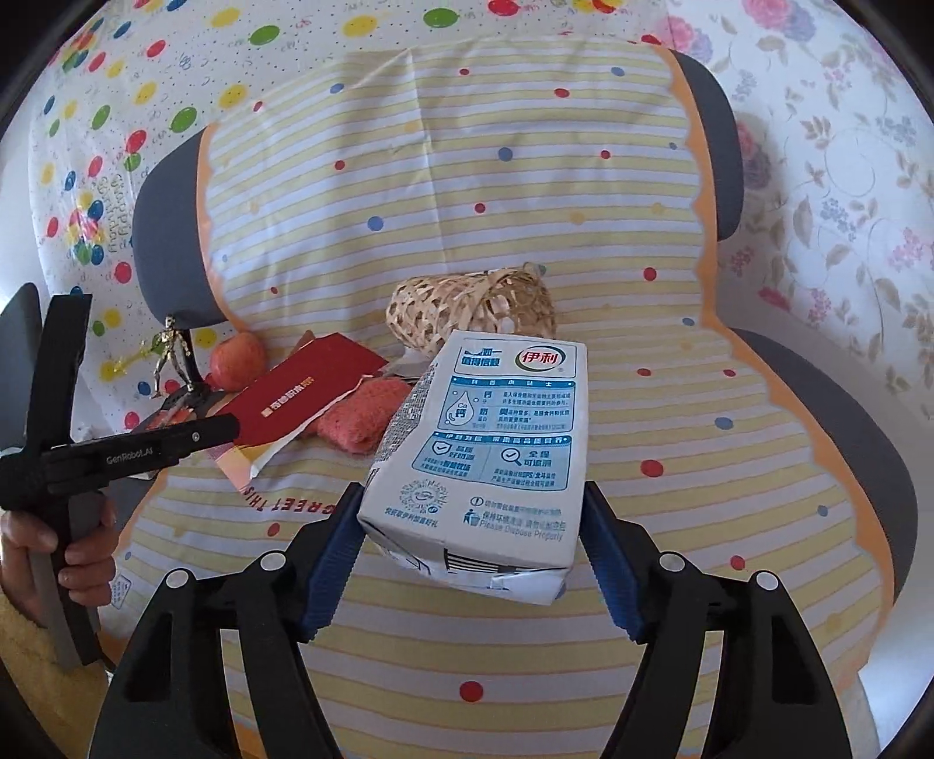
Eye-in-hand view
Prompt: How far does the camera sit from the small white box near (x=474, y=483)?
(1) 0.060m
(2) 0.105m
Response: 2

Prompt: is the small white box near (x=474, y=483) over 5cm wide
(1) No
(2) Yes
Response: 2

